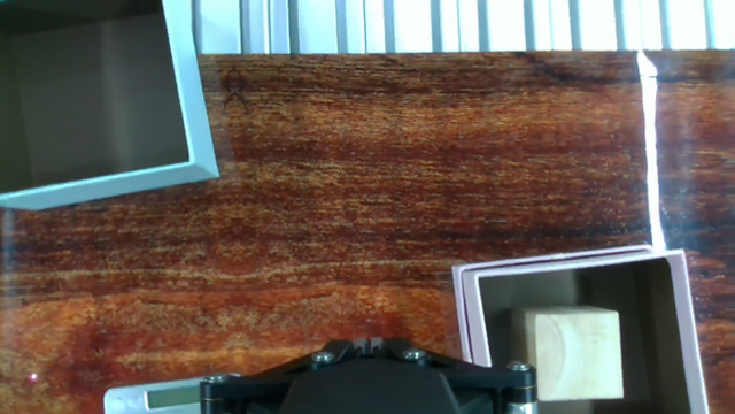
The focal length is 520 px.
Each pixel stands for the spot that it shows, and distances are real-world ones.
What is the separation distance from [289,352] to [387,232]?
0.125 m

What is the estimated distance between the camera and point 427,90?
0.441m

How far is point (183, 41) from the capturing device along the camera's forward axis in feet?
1.271

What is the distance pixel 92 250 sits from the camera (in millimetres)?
418

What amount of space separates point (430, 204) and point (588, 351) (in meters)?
0.162

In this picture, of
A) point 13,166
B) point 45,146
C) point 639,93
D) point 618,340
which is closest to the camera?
point 618,340

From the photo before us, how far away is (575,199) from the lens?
0.439 meters

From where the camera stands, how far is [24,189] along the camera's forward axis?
399 millimetres

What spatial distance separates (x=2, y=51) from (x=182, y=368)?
0.287 meters

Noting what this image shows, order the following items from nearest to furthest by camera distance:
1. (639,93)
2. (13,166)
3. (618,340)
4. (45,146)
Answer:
(618,340) < (13,166) < (45,146) < (639,93)

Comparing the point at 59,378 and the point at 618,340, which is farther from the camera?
the point at 59,378

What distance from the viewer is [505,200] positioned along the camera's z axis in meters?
0.436

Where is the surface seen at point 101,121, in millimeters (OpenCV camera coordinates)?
(-219, -76, 422)

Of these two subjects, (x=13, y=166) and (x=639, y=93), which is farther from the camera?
(x=639, y=93)

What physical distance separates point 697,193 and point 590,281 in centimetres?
12.3

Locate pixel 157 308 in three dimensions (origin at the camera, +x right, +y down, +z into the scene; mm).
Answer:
(-172, 75, 417)

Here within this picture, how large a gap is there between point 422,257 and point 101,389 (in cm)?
27.5

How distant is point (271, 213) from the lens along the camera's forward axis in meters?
0.426

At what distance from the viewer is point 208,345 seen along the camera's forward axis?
0.417 meters

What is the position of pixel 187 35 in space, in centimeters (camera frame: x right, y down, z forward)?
(-14.4, -14.0, 40.8)

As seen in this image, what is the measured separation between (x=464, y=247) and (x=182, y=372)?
24.8 cm

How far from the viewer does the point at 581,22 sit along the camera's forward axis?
453 millimetres

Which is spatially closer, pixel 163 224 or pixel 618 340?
pixel 618 340
